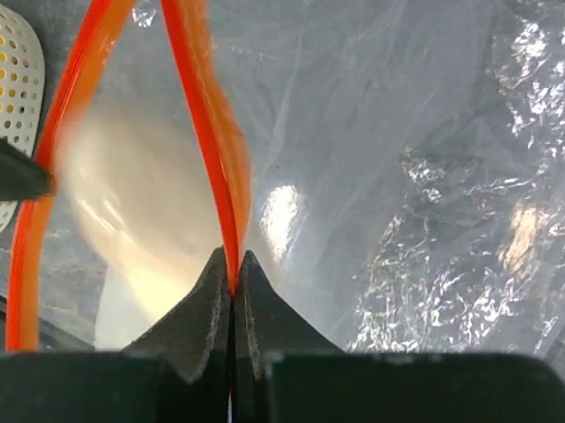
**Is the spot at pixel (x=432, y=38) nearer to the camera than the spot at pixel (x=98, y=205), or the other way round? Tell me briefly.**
the spot at pixel (x=432, y=38)

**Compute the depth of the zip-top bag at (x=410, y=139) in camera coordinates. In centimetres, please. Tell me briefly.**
That's 28.5 centimetres.

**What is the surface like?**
It is a grey, shiny, wrinkled surface that looks like plastic sheeting.

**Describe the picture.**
A black gripper holds one of two orange-red strips that look like the edges of a clear bag, above a shiny grey surface with part of a white perforated object at the left.

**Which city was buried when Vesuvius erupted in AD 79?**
Pompeii was buried by the eruption, along with nearby towns such as Herculaneum.

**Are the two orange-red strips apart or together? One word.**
Apart

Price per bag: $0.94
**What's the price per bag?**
$0.94 per bag

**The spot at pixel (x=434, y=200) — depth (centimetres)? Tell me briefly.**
Its depth is about 28.4 centimetres.

